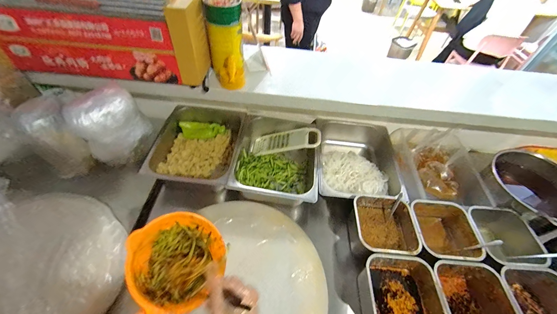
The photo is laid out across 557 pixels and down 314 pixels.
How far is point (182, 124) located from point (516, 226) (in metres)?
1.104

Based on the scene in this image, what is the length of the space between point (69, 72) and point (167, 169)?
38.2cm

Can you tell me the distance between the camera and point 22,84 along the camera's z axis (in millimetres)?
665

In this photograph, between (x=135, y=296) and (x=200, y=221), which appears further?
(x=200, y=221)

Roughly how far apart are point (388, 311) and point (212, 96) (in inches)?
28.90

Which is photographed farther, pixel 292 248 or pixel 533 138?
pixel 533 138

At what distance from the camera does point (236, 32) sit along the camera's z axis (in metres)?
0.684

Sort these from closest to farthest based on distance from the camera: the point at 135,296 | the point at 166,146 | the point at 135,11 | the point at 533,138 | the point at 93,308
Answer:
the point at 135,296 → the point at 93,308 → the point at 135,11 → the point at 166,146 → the point at 533,138

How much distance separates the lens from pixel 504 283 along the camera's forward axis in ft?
1.828

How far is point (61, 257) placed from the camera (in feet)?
1.744

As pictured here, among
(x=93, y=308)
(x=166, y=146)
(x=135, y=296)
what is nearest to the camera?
(x=135, y=296)

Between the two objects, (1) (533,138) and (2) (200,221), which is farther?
(1) (533,138)

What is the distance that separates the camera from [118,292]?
1.797 ft

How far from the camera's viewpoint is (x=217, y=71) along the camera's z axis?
733 mm

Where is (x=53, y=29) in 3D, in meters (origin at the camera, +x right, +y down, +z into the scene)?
(-0.576, -0.326, 0.612)

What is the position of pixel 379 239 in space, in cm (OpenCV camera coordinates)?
(27.5, 22.3, 64.9)

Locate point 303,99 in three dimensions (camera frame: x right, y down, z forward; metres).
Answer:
(0.080, -0.183, 0.769)

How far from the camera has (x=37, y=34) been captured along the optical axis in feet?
2.024

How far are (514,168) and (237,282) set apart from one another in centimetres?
98.3

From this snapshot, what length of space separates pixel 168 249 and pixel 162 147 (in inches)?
14.83

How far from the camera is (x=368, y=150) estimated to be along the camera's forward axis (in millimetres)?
937

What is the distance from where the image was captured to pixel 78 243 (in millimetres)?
557

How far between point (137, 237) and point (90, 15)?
21.51 inches
